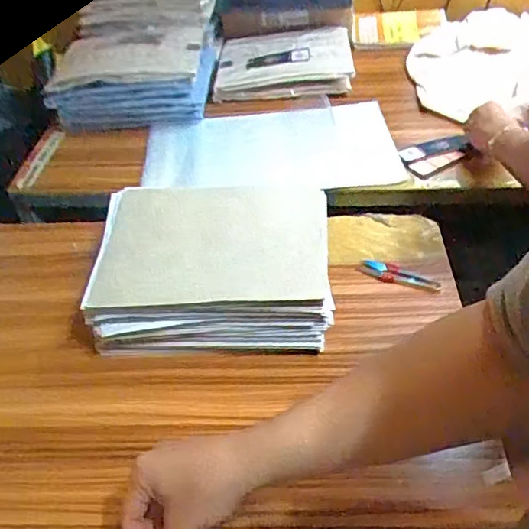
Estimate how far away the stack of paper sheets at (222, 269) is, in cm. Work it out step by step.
Endpoints: (79, 304), (334, 302)
Real size ≈ 30.3 cm
Size in the image = √((334 − 79)² + (304 − 302)²) = 255 px
Focal length ≈ 550 px
Depth = focal length × real size ÷ size in the image = 550 × 30.3 ÷ 255 = 65.4 cm
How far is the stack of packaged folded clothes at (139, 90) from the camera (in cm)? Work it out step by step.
Endpoints: (44, 88), (212, 73)
Real size ≈ 29.6 cm
Size in the image = √((212 − 44)² + (88 − 73)²) = 169 px
Depth = focal length × real size ÷ size in the image = 550 × 29.6 ÷ 169 = 96.3 cm
